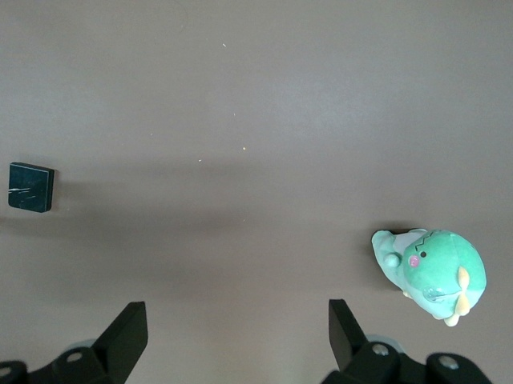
**Is the distant phone at <31, 187>'s width under 43 millimetres? Return JSON.**
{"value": false}

**Estimate the distance that separates the toy at <433, 273> and the distant phone at <31, 187>. In mm, please. Return JSON.**
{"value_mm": 682}

**Looking at this photo, what's the depth of the distant phone at <31, 187>? In mm, please. Return JSON.**
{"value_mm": 566}

